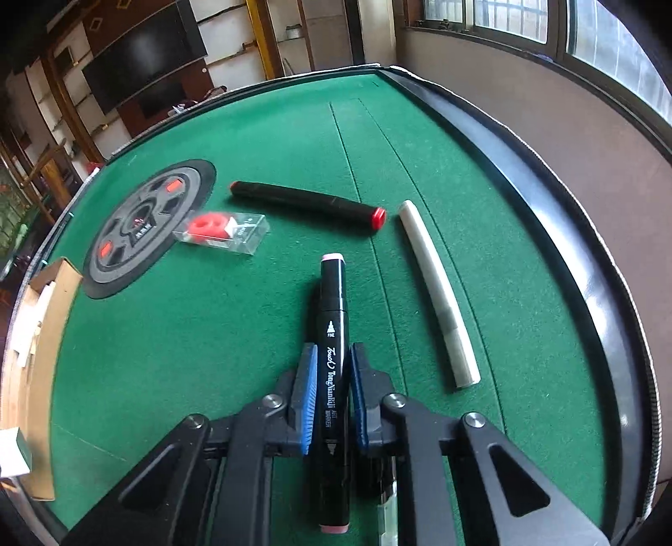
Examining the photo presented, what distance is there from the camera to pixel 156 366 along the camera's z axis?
0.481 ft

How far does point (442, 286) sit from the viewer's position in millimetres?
140

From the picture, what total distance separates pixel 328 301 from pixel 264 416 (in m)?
0.07

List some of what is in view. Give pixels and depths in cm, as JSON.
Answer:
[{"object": "white pen", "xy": [437, 290], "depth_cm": 14.1}, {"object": "black art marker", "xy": [333, 336], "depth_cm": 12.2}]

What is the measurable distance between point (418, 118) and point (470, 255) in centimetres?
23.9

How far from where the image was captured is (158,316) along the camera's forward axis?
0.555 ft

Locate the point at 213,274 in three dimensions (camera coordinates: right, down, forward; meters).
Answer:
(-0.092, -0.006, 0.182)

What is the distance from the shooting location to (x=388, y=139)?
10.01 inches

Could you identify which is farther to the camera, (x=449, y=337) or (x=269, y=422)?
(x=449, y=337)

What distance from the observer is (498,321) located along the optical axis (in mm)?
132

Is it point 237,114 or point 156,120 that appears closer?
point 237,114

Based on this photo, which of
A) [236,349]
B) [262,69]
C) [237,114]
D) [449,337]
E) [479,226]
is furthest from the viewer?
[262,69]

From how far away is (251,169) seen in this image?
25.7 cm

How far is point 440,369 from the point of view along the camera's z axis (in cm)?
12.4

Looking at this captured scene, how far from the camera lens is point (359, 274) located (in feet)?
0.54

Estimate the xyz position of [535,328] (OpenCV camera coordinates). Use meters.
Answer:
(0.126, 0.028, 0.124)

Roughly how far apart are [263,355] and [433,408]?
0.10m

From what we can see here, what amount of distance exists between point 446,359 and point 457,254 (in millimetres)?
74
